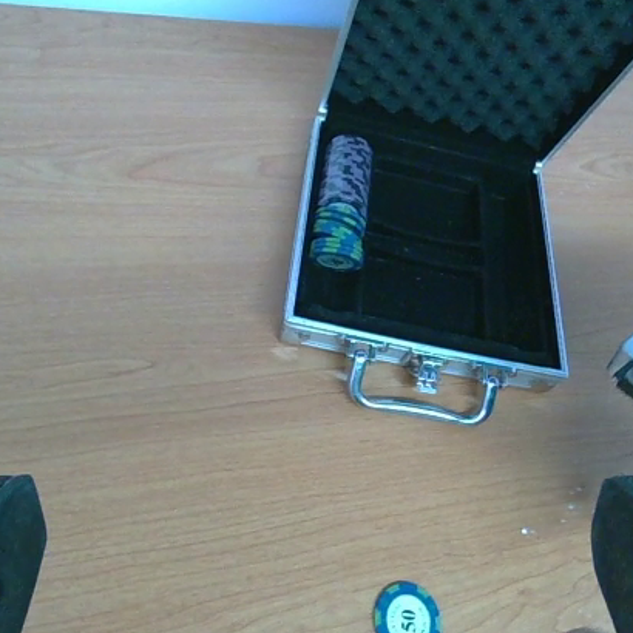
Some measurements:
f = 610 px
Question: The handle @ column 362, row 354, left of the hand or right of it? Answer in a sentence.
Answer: The side of the gripper that the handle @ column 362, row 354 is on is the right.

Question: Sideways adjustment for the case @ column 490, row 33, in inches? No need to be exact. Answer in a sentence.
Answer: Laterally, the case @ column 490, row 33 lies away from the gripper tips by 5 inches right.

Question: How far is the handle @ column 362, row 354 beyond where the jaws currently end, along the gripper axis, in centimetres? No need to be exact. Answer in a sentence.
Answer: The forward distance from the fingertips along the gripper's pointing direction to the handle @ column 362, row 354 is 28 centimetres.

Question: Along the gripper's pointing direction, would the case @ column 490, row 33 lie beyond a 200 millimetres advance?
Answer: Yep

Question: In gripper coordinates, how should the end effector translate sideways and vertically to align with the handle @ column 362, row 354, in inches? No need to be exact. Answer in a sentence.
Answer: To line the gripper up with the handle @ column 362, row 354 in its own frame, it should move 1 inch right and 5 inches down.

